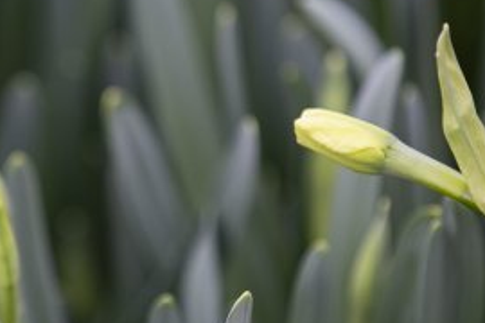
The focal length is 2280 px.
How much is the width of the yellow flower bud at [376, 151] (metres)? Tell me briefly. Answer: I'd estimate 0.010 m.
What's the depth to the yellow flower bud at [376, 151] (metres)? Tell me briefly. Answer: Estimated at 0.496 m.
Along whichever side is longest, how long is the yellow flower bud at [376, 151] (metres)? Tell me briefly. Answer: Around 0.043 m long.
